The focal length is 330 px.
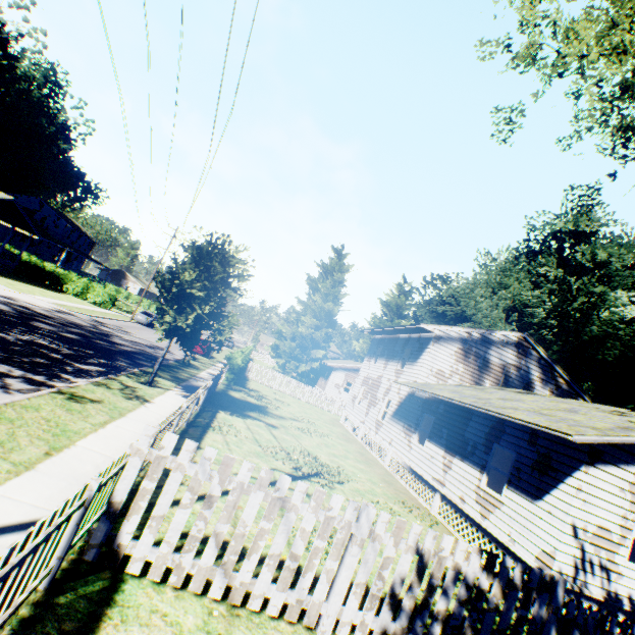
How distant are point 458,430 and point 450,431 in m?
0.52

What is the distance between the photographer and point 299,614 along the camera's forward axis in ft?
16.5

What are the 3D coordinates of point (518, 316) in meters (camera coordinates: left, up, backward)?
(-21.66, 0.06, -34.93)

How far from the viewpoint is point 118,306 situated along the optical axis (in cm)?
4455

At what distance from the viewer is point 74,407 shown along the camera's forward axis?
872 centimetres

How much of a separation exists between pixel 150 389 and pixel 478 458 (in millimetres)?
12967

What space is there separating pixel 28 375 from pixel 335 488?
406 inches

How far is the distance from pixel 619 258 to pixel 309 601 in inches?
1538

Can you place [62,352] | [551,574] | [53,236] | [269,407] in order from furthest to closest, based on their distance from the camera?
[53,236], [269,407], [62,352], [551,574]

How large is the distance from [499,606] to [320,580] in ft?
20.5

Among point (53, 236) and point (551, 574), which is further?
point (53, 236)

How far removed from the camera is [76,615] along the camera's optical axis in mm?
3670

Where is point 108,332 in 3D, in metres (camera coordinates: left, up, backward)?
(14.72, -1.11, -23.14)

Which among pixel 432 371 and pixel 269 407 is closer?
pixel 432 371

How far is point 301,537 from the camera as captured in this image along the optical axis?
15.8 ft

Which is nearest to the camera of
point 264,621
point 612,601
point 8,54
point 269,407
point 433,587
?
point 264,621

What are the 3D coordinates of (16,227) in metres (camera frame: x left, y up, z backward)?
(29.33, 8.71, -32.24)

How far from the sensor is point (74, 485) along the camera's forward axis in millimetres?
5654

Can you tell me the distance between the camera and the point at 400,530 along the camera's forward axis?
5076 mm

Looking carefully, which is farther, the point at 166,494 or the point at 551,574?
the point at 551,574

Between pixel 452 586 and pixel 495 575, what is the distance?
2.75 feet

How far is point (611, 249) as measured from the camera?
99.5 feet

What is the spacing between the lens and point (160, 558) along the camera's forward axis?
176 inches
